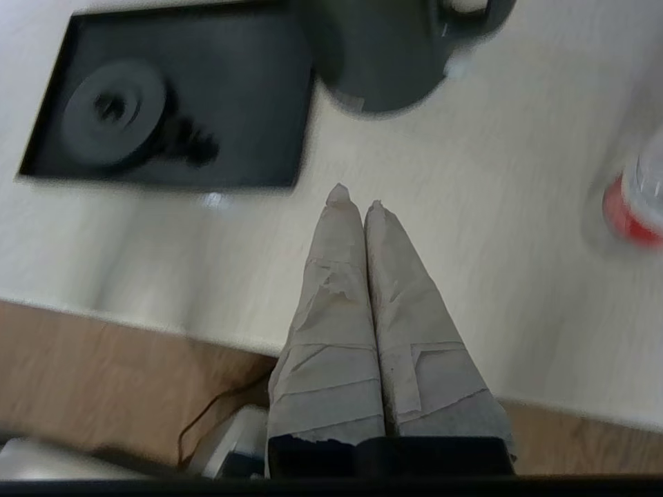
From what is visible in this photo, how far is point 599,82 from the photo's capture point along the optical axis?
0.39 m

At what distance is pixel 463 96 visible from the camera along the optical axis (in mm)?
417

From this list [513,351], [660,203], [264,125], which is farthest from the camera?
[264,125]

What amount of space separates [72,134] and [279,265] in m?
0.31

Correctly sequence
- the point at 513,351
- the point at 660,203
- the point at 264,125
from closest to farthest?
the point at 660,203 → the point at 513,351 → the point at 264,125

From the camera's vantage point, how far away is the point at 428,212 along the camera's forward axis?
39.4cm

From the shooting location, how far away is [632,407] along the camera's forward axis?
0.32m

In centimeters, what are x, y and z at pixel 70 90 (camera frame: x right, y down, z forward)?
(-32.8, -19.9, 54.9)

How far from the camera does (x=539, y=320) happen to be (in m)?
0.35

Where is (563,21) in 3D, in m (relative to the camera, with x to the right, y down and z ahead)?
(0.215, -0.211, 0.412)

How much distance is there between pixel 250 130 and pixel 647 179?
1.144 ft

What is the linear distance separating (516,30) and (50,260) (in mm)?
545

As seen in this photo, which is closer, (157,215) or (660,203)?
(660,203)

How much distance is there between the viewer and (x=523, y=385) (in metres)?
0.34

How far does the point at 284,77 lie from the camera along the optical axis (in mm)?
470

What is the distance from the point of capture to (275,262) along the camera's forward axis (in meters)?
0.42

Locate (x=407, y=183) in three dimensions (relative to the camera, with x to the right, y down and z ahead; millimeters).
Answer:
(69, -60, 408)

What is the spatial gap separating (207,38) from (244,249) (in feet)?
0.86

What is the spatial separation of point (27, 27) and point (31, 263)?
1.187 feet

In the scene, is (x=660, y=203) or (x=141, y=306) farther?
(x=141, y=306)

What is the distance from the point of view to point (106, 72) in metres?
0.52

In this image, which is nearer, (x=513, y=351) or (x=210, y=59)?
(x=513, y=351)

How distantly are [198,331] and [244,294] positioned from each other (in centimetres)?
5.8
